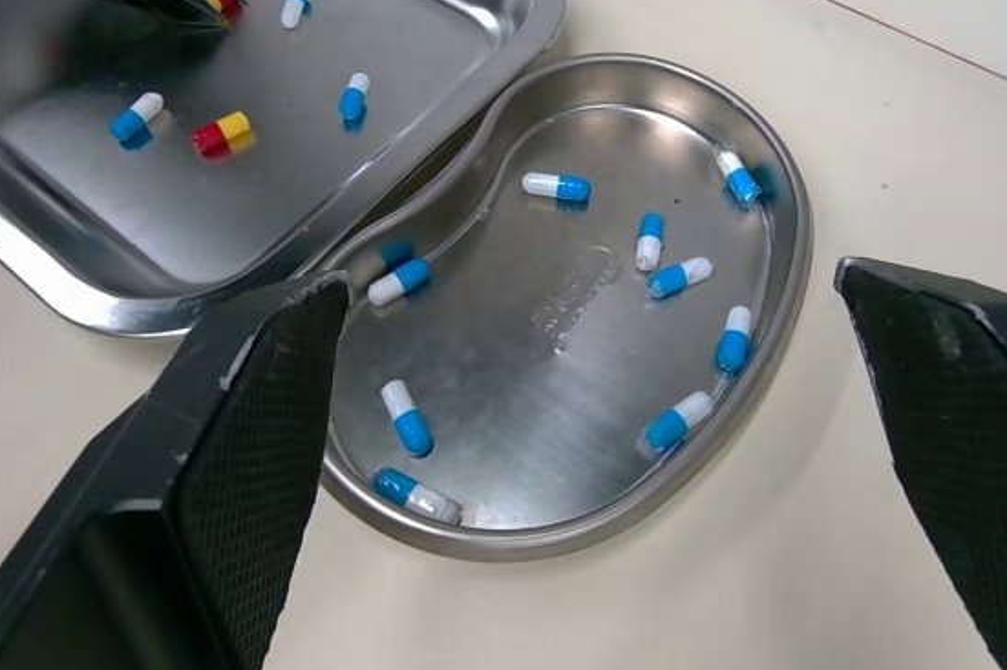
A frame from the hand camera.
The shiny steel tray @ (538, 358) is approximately 11.2 cm in width.
